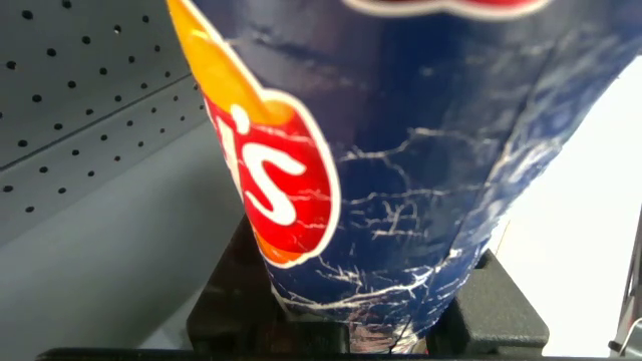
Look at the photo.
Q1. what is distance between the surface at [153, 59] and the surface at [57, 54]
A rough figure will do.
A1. 7 cm

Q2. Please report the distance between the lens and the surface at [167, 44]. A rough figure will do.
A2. 29 cm

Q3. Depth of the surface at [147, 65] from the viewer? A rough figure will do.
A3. 29 cm

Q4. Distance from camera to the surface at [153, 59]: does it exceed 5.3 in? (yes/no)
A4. yes

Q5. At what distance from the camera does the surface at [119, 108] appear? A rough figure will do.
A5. 28 cm

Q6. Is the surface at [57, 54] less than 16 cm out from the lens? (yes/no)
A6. no

